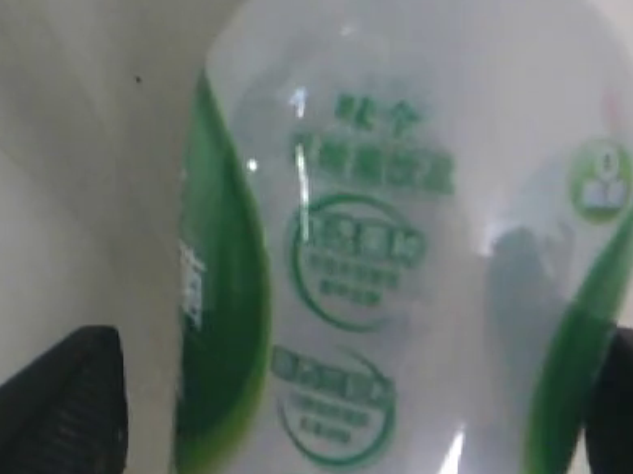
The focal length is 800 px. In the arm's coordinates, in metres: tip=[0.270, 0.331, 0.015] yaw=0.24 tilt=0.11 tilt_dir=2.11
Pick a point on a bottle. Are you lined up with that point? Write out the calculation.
Bottle: at (327, 307)
Spot straight below the gripper: (364, 387)
Error right in the picture ≈ -0.005 m
Error up in the picture ≈ 0.021 m
Picture right, in the arm's axes = (cos(yaw), sin(yaw)) = (cos(0.24), sin(0.24)) = (0.971, 0.238)
Picture up, in the arm's axes = (-sin(yaw), cos(yaw)) = (-0.238, 0.971)
Move = error right · picture right + error up · picture up = -0.005 · (0.971, 0.238) + 0.021 · (-0.238, 0.971) = (-0.010, 0.019) m
New position = tip + move = (0.270, 0.331) + (-0.010, 0.019) = (0.260, 0.350) m
Distance to move = √((-0.010)² + 0.019²) = 0.021 m
Lined up (within 0.02 m)? 0.021 ≥ 0.02, so no
